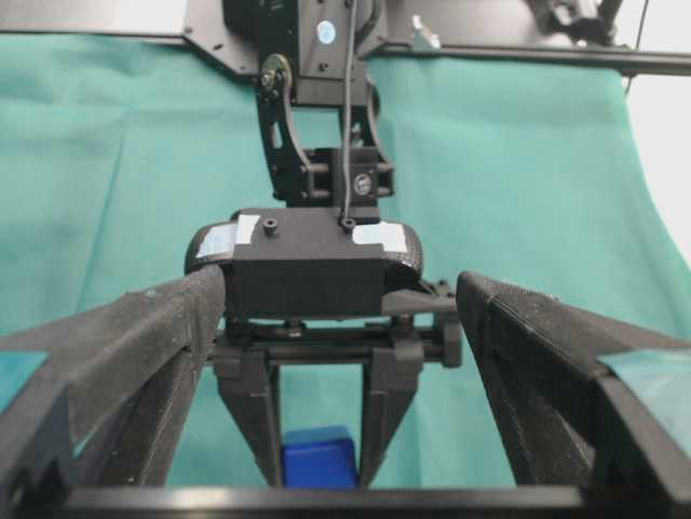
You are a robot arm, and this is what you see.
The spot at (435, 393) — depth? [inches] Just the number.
18.7
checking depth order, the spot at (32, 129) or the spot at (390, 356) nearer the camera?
spot at (390, 356)
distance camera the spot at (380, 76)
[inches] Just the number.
26.5
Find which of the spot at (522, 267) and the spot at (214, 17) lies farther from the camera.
spot at (214, 17)
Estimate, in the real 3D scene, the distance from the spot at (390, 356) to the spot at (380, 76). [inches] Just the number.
18.1
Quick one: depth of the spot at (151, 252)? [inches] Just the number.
21.0
